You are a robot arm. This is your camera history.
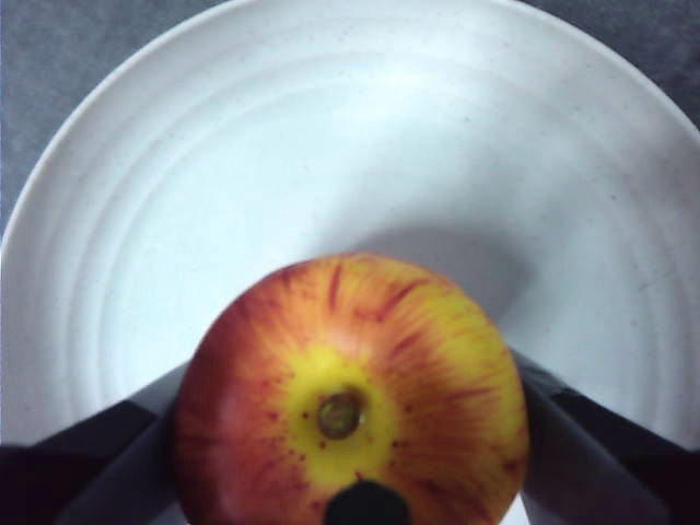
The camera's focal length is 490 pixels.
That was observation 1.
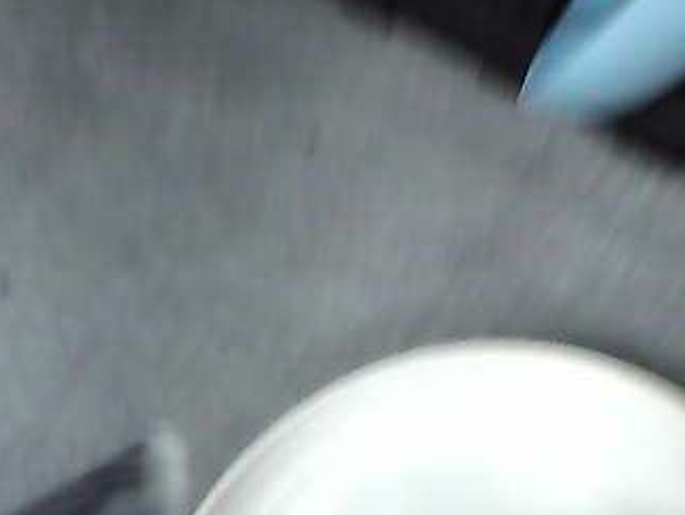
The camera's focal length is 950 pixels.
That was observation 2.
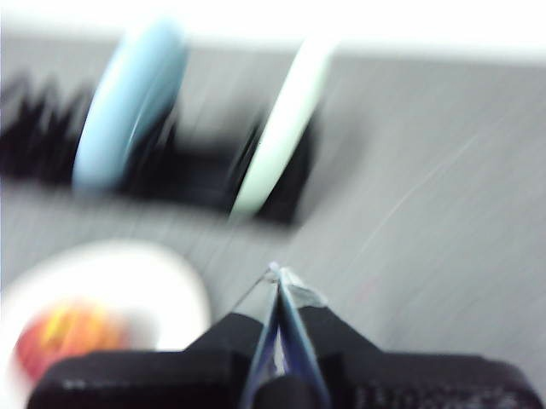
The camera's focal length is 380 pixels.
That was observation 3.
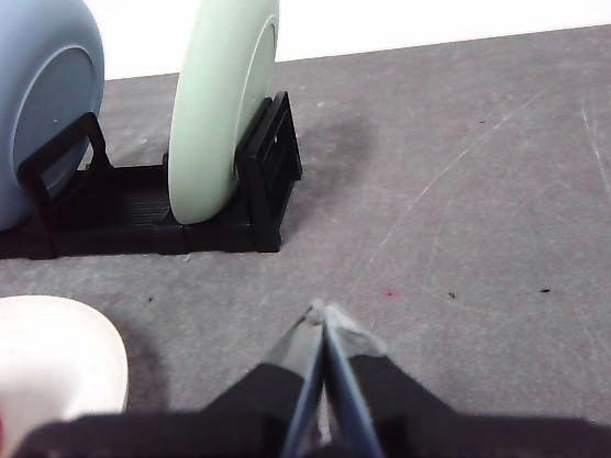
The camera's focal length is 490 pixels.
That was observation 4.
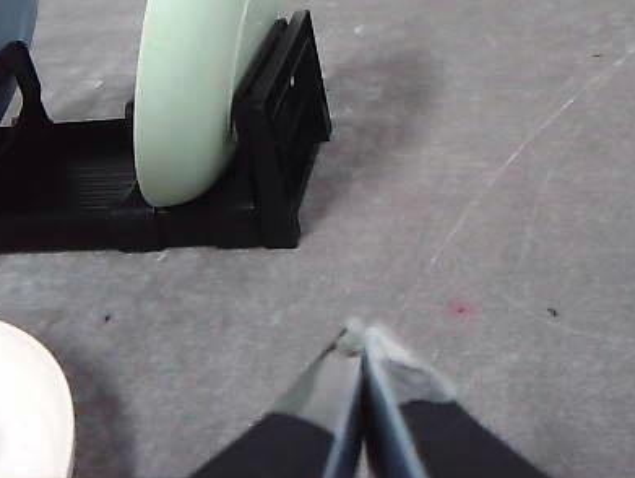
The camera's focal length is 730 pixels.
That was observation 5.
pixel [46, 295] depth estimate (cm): 36
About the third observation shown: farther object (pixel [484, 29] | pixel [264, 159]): pixel [484, 29]
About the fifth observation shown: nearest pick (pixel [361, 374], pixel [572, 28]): pixel [361, 374]
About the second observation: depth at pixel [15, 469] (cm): 33
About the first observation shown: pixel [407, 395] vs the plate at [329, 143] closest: pixel [407, 395]
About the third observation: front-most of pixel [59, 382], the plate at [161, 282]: pixel [59, 382]
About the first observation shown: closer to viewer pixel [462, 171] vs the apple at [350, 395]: apple at [350, 395]
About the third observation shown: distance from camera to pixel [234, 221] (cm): 42
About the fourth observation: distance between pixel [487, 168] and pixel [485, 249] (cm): 11
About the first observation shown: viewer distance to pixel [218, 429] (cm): 8
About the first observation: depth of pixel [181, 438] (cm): 9
